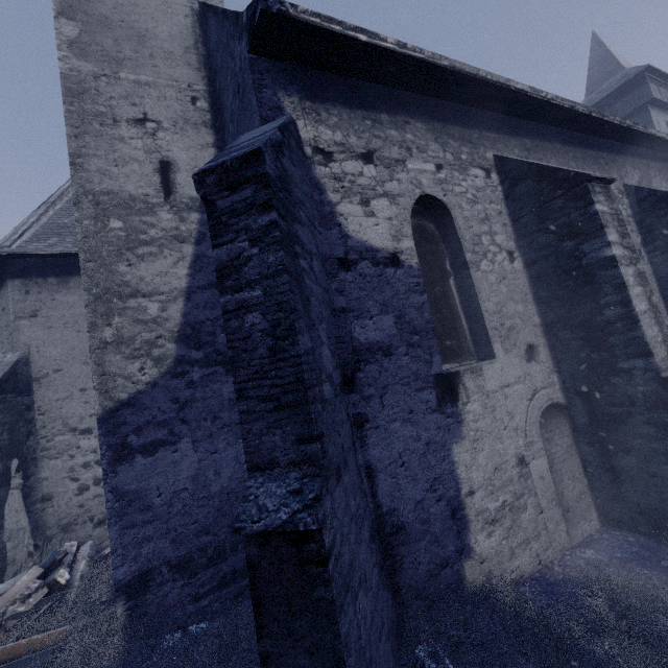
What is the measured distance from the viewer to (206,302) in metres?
5.72

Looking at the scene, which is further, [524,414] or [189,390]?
[189,390]

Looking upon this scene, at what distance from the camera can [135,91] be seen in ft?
19.8

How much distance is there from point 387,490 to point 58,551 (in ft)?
22.7

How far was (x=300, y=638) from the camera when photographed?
216cm

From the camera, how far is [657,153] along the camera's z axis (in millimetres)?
8891

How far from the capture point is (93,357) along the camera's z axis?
16.1 feet

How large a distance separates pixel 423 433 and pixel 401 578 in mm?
1562

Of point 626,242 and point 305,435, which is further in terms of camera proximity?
point 626,242

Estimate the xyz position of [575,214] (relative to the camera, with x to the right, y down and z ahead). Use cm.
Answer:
(353, -175, 488)

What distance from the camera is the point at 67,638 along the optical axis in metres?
4.65

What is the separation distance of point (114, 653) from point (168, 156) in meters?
7.32

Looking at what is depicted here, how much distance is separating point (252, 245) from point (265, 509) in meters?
2.00

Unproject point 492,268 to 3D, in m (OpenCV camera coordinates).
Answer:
(2.50, -1.03, 5.28)

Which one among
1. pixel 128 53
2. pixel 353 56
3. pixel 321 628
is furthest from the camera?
pixel 128 53

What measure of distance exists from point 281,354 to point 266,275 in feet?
2.15

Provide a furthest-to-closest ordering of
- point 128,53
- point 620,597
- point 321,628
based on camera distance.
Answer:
1. point 128,53
2. point 620,597
3. point 321,628

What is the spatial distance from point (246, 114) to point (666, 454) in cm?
717

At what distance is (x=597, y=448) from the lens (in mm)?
5066

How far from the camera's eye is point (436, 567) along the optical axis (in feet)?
12.6

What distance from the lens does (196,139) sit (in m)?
6.30

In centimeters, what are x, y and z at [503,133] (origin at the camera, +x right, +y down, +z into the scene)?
(313, -371, 617)

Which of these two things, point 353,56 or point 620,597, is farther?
point 353,56
